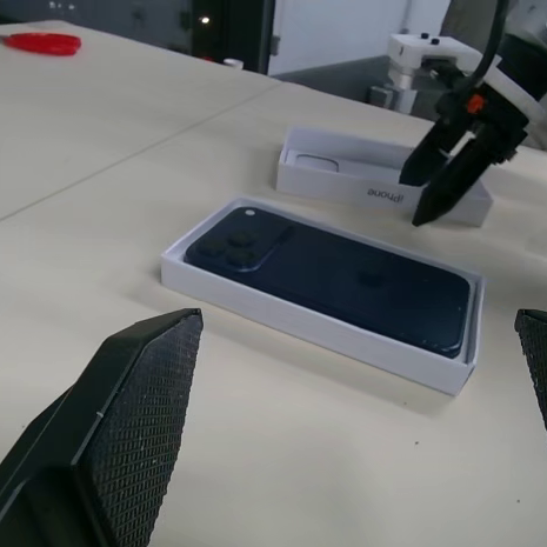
[request] Which one is less deep in the scene, the lid or the white box?
A: the white box B: the lid
[reply] A
[request] how long is the thing, the white box
A: 4.6 in B: 6.6 in
[reply] B
[request] Find the distance between the lid and the white box.
A: 1.8 in B: 6.9 in C: 13.4 in D: 3.5 in
[reply] B
